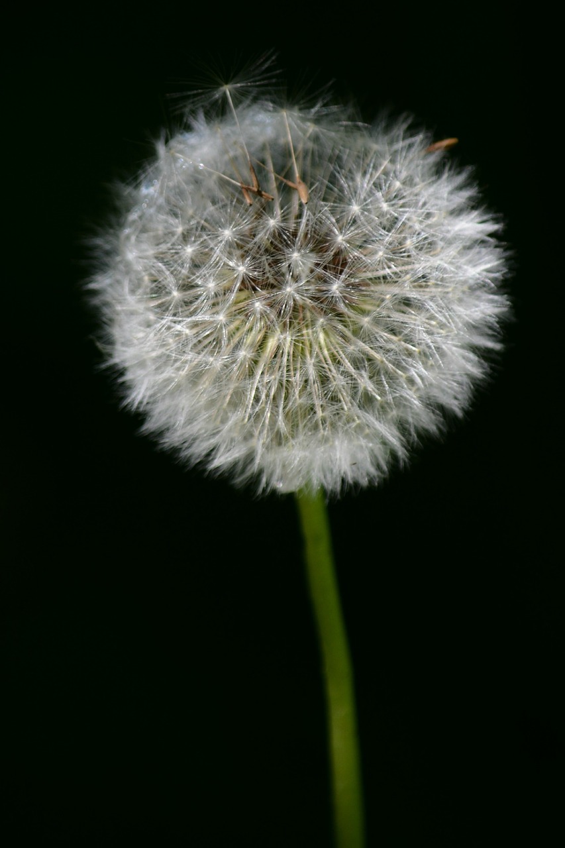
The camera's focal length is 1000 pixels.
[request] How far is the dandelion seed @ [299, 293] from where the picture was taken (inches)? No need to be exact. Tell me briefly.
[reply] The depth is 4 in.
[request] Report the point-to-point distance between the dandelion seed @ [299, 293] and the point at [238, 99]. In inches, please. No need to be exact. Tell me briefly.
[reply] Around 1 in.
[request] Estimate depth: the point at [344, 358]. In inches, please. No need to be exact. Tell me briefly.
[reply] About 4 in.
[request] What's the camera depth reading for the point at [399, 290] (inches)? No need to be exact. Tell me briefly.
[reply] Estimated at 4 in.
[request] How far away from the viewer does the point at [257, 349] sit (inches)? No need to be exact. Tell me briefly.
[reply] Depth: 4 in.
[request] Distance of the point at [238, 99] from the lens (inches)? No need to be exact. Tell me briefly.
[reply] Approximately 4 in.
